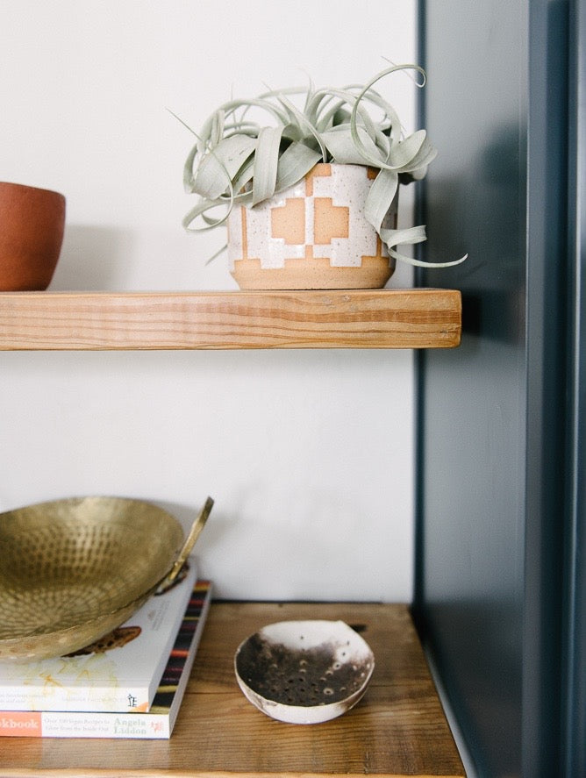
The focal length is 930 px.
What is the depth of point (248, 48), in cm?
90.9
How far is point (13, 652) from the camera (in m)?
0.711
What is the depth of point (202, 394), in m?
0.960
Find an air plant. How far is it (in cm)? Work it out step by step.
Location: (301, 146)
Opposite edges: (188, 157), (435, 149)
Size in pixels = √((435 - 188)² + (157 - 149)²) = 247 px
Real size ≈ 19.0 cm
Depth = focal length × real size / size in pixels = 930 × 19.0 / 247 = 71.5 cm
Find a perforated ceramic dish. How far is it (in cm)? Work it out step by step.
Location: (304, 669)
Opposite edges: (236, 673), (373, 667)
Size in pixels = √((373 - 236)² + (673 - 667)²) = 137 px
Real size ≈ 12.3 cm
Depth = focal length × real size / size in pixels = 930 × 12.3 / 137 = 83.5 cm
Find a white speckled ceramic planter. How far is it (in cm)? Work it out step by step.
Location: (310, 235)
Opposite edges: (228, 254), (395, 217)
Size in pixels = √((395 - 228)² + (254 - 217)²) = 171 px
Real size ≈ 13.0 cm
Depth = focal length × real size / size in pixels = 930 × 13.0 / 171 = 70.7 cm
